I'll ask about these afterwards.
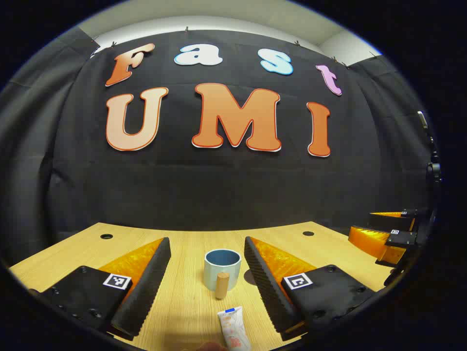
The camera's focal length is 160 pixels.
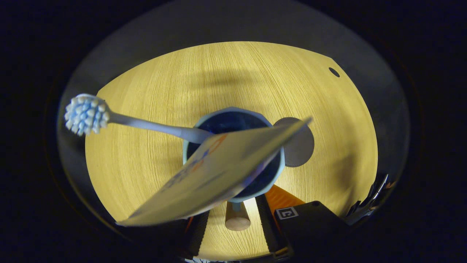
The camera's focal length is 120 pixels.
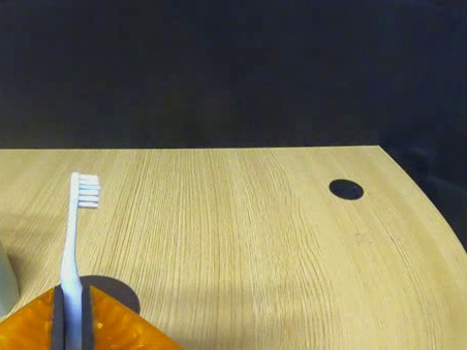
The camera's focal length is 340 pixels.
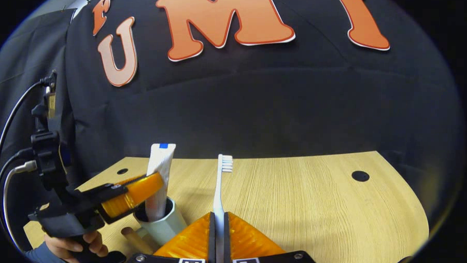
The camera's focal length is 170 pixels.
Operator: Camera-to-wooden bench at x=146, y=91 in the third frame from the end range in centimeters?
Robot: Somewhere near 23.3 cm.
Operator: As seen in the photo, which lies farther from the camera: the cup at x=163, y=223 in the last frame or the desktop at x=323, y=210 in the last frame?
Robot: The farther one is the desktop.
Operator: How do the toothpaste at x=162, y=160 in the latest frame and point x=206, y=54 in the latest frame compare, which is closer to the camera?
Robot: The closer one is the toothpaste at x=162, y=160 in the latest frame.
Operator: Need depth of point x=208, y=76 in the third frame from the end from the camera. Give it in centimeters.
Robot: Close to 24.5 cm.
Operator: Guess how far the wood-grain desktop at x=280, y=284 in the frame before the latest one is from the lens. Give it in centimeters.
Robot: About 28.9 cm.
